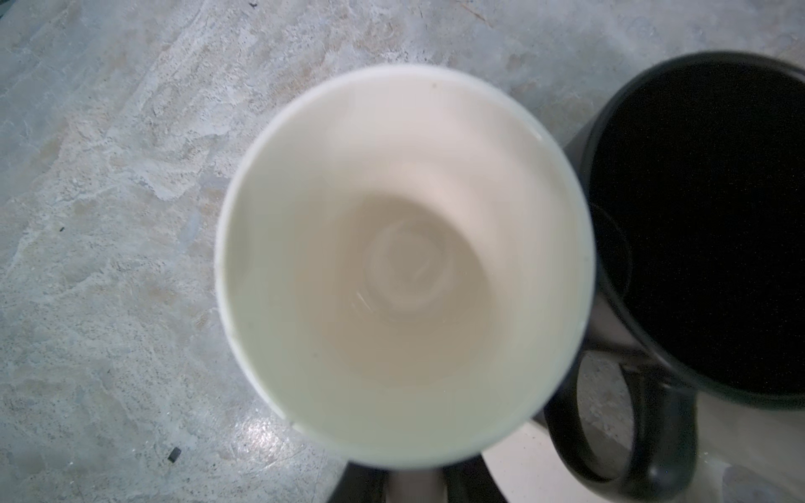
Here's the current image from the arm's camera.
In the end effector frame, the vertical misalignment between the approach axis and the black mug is 84 millimeters up.
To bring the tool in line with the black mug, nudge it right.
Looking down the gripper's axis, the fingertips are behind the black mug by 27 millimeters.
